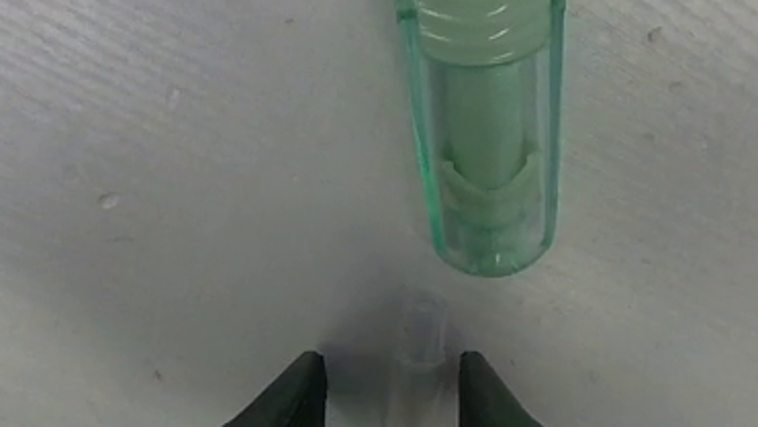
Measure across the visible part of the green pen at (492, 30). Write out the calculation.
Real size ≈ 2.4 cm
Endpoints: (401, 30), (562, 30)
Size in pixels = 562 − 401 = 161 px
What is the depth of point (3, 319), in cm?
14.5
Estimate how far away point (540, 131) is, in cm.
12.2
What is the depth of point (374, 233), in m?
0.140
